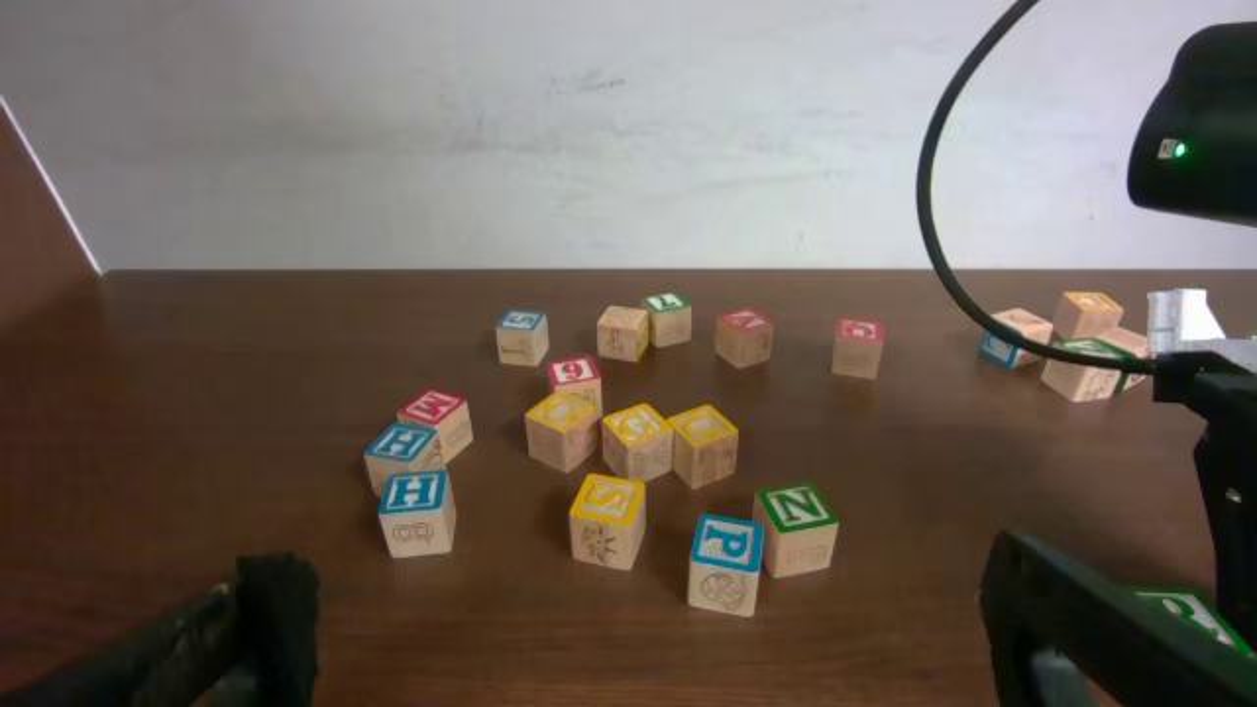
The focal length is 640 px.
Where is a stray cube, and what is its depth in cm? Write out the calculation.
Pixel: (727, 556)
Edges: (718, 612), (732, 519)
Size in pixels = sqrt((732 - 718)^2 + (612 - 519)^2) = 94 px
True size: about 4.1 cm
Distance from the camera = focal length * true size / size in pixels = 640 * 4.1 / 94 = 27.9 cm
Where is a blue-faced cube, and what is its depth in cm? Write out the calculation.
Pixel: (417, 501)
Edges: (413, 474), (421, 555)
Size in pixels = sqrt((421 - 413)^2 + (555 - 474)^2) = 81 px
True size: about 3.9 cm
Distance from the camera = focal length * true size / size in pixels = 640 * 3.9 / 81 = 30.8 cm
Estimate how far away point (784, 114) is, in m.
0.551
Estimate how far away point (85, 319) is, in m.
0.554
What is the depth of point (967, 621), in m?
0.091
